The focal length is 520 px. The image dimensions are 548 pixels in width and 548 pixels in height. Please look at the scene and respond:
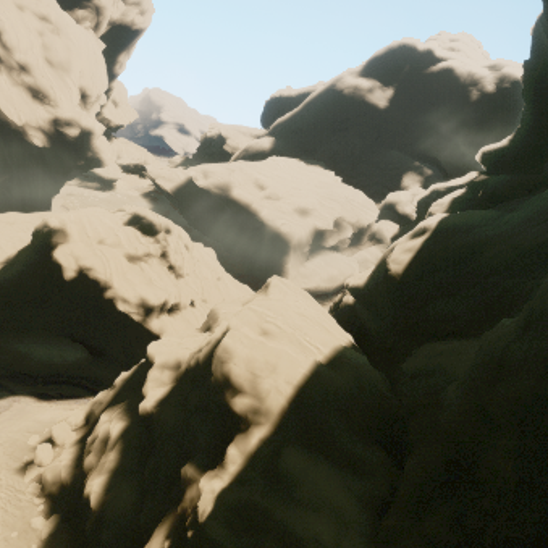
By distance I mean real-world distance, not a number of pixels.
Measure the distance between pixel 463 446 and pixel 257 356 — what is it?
9918 millimetres

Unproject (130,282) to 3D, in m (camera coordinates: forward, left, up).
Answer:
(39.63, 11.16, -0.50)

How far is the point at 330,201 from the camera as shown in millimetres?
77716

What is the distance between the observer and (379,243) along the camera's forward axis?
78.9 metres

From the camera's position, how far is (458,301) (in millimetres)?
29986

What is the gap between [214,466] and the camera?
23080mm

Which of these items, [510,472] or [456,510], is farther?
[456,510]

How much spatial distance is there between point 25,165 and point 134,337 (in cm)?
4179

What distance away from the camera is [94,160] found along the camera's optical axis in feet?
244

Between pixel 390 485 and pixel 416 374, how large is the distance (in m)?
5.26

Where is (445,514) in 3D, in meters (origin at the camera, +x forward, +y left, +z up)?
(19.60, -6.17, -8.66)

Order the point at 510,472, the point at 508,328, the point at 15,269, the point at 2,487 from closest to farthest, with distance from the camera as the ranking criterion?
the point at 510,472 → the point at 508,328 → the point at 2,487 → the point at 15,269

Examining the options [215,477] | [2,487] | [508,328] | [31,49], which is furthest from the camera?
[31,49]

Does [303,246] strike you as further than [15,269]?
Yes

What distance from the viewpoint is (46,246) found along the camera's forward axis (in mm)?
37445

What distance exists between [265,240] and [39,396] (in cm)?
4095

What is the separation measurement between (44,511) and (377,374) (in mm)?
17942

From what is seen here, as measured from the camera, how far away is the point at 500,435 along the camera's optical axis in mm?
18140

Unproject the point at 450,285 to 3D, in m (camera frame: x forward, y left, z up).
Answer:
(31.69, -10.57, -0.57)

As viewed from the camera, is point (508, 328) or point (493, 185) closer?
point (508, 328)

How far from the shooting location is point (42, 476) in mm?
27766

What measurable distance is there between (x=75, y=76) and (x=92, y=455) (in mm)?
63720

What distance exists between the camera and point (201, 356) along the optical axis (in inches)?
1059
